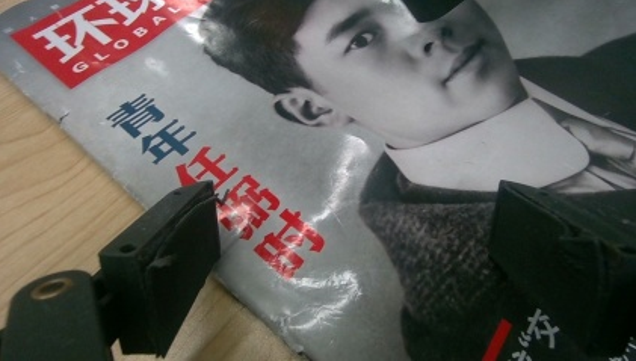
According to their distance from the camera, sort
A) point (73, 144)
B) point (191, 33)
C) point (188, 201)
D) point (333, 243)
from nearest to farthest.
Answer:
point (188, 201)
point (333, 243)
point (73, 144)
point (191, 33)

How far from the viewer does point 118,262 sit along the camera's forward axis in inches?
2.27

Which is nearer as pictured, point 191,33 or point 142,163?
point 142,163

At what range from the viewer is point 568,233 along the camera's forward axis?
0.065 m

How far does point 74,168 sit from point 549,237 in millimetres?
149

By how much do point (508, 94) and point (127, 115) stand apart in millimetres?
148

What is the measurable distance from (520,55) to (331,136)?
89 mm

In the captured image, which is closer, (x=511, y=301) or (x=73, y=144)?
(x=511, y=301)

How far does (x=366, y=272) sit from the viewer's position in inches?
3.89

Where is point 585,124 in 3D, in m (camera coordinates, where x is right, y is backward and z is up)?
(0.092, -0.111, 0.019)

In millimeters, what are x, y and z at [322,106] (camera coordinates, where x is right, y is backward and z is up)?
(2, -130, 29)

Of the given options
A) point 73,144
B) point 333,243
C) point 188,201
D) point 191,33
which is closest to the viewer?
point 188,201

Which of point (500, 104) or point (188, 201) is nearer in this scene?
point (188, 201)

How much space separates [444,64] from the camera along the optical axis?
5.30 inches

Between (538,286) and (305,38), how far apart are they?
0.409 feet

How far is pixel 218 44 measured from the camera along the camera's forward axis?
14.8cm

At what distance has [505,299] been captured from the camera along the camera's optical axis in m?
0.086

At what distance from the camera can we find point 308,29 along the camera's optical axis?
14.6 cm

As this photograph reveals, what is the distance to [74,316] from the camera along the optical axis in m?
0.051

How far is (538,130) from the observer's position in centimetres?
11.1

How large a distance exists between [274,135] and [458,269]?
0.078 metres

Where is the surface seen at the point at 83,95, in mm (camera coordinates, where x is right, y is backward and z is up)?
(-97, -136, 35)

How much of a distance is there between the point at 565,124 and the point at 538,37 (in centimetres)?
5.1
